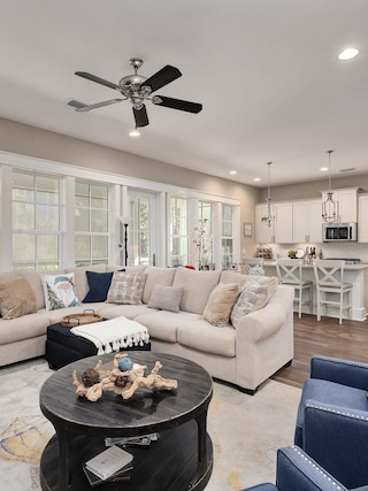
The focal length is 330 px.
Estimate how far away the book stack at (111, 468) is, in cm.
155.6
